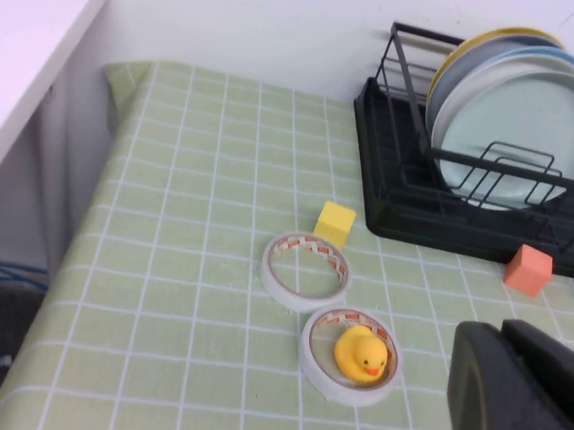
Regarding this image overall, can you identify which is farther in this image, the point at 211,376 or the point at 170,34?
the point at 170,34

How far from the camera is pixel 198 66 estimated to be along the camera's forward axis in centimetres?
82.5

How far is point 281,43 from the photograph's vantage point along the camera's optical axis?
2.641ft

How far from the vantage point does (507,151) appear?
0.689 metres

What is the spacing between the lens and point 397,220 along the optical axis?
62.3 cm

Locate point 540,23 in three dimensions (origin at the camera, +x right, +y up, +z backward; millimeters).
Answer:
(356, 269, -780)

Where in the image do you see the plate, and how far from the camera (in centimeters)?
(513,134), 68.0 centimeters

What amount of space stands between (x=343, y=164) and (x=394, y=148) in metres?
0.079

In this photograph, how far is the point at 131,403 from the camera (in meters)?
0.423

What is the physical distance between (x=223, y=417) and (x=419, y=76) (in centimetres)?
60.6

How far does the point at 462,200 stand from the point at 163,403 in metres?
0.439

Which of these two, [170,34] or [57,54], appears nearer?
[57,54]

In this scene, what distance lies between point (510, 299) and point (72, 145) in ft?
2.397

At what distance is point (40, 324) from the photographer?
0.463m

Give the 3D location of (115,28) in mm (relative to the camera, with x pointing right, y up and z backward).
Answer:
(-247, 269, -798)

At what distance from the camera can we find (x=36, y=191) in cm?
107.9

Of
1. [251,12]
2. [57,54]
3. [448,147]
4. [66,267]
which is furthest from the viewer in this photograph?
[251,12]

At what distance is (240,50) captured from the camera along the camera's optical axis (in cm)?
81.3
